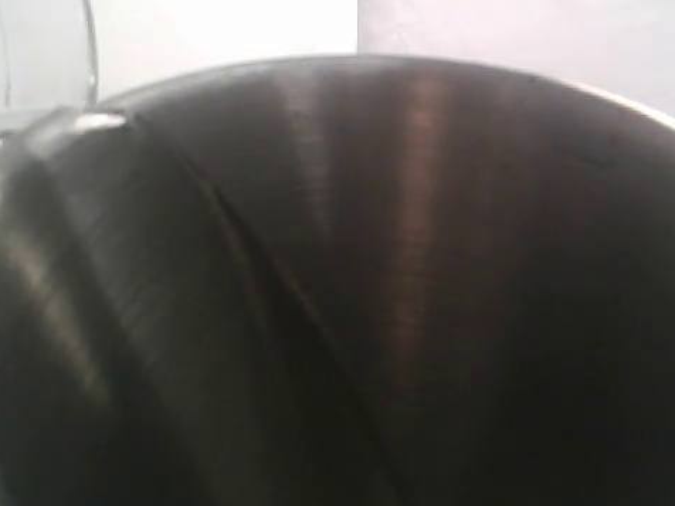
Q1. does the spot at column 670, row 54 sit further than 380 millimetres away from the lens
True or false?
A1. true

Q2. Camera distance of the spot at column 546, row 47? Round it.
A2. approximately 88 centimetres

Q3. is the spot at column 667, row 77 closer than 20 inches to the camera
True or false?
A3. false

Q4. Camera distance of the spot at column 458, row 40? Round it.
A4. approximately 93 centimetres

